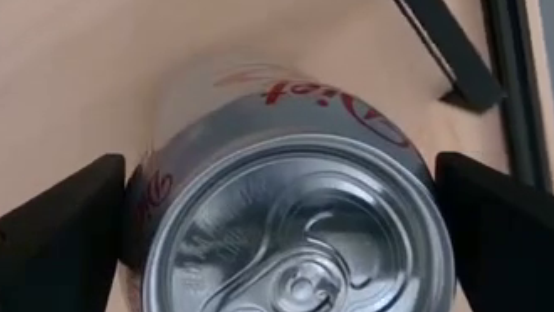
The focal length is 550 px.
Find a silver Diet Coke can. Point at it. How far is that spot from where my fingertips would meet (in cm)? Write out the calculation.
Where the fingertips would meet: pixel (288, 173), depth ≈ 10.9 cm
Silver Diet Coke can: pixel (289, 228), depth ≈ 9.0 cm
Forward = object depth - fingertip depth = 9.0 - 10.9 = -1.9 cm
Right of the fingertips ≈ -0.2 cm
Down from the fingertips ≈ 0.6 cm
Total distance = √(forward² + right² + down²) = √((-1.9)² + (-0.2)² + 0.6²) = 2.0 cm
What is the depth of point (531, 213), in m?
0.076
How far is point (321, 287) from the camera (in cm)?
9.1
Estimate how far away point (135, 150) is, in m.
0.209
